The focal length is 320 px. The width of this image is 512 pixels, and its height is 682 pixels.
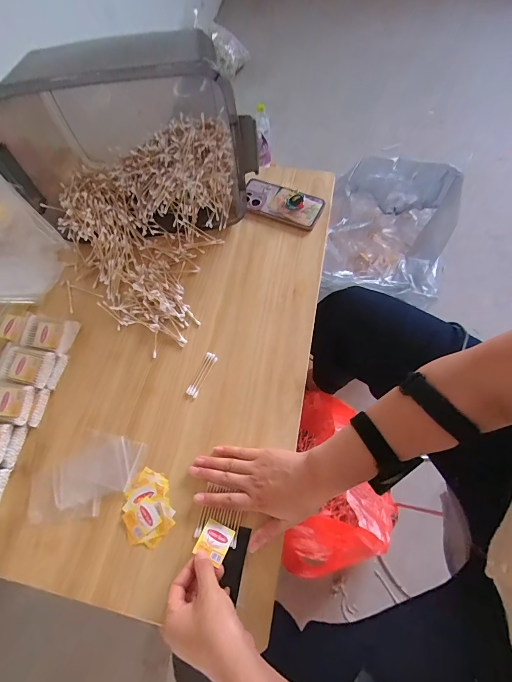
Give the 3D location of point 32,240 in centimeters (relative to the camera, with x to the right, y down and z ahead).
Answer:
(-43.1, -19.3, 61.4)

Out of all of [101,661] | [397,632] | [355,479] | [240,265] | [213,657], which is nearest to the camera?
[213,657]

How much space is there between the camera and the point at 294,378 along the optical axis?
488mm

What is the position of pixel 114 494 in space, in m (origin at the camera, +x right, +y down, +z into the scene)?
(-0.194, 0.211, 0.439)

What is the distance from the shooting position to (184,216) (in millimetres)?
605

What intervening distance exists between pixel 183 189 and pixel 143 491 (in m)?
0.518

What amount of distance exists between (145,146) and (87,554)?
2.211 feet

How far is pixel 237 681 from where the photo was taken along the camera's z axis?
0.903 feet

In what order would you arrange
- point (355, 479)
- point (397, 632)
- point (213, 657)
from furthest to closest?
point (397, 632) > point (355, 479) > point (213, 657)

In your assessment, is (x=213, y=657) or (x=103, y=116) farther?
(x=103, y=116)

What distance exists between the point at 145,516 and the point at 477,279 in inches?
54.97

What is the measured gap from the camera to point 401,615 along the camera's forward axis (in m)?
0.424

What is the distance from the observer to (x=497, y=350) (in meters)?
0.273

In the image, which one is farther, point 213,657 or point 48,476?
point 48,476

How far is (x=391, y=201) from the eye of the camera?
127.6cm

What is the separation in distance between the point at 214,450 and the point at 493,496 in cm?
37.7

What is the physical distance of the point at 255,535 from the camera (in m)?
0.407

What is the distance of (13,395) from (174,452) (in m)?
0.256

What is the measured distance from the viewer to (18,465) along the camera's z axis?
1.517ft

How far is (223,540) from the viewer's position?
0.404 m

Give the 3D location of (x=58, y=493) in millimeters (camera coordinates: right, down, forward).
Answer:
(-274, 212, 442)

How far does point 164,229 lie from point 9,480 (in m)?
0.474

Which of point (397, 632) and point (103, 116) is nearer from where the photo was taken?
point (397, 632)
